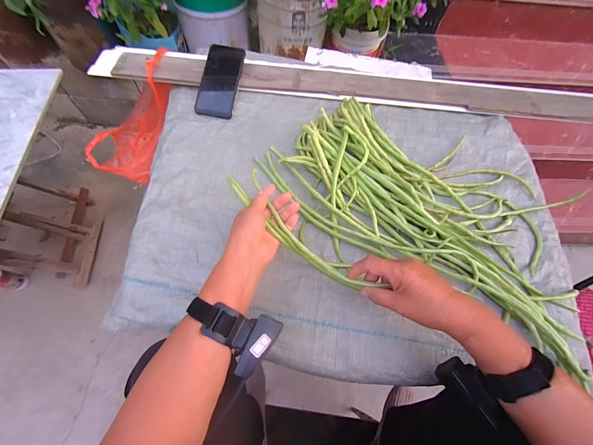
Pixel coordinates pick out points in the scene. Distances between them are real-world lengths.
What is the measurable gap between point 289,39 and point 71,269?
125.9 cm

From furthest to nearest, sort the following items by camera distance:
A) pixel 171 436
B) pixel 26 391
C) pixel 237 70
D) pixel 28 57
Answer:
pixel 28 57 → pixel 26 391 → pixel 237 70 → pixel 171 436

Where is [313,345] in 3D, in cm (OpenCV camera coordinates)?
(2.5, 18.4, 38.9)

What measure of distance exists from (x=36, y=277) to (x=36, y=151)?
0.695 metres

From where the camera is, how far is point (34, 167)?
130.7 cm

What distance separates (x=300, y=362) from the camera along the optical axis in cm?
38.1

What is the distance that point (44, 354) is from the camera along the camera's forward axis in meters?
0.954

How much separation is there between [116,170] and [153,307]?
0.523 metres

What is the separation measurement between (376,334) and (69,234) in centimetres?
128.9

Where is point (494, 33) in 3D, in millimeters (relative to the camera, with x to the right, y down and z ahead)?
(931, -888, 1227)

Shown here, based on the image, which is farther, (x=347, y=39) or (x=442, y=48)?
(x=442, y=48)

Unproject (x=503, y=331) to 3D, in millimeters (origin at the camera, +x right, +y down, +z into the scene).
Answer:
(223, 117, 281)

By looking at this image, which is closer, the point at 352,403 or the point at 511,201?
the point at 511,201

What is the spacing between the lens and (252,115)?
0.565 metres

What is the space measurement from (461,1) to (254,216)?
4.617 feet

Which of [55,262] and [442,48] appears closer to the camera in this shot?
[55,262]

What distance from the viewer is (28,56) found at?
1.118m

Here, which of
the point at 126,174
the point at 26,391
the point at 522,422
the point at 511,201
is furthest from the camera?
the point at 26,391

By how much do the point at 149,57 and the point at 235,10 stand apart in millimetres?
571

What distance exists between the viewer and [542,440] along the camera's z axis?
25.6cm

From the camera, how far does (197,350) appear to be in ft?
0.880

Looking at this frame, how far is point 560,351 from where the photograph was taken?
15.21 inches

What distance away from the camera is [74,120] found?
4.805 feet
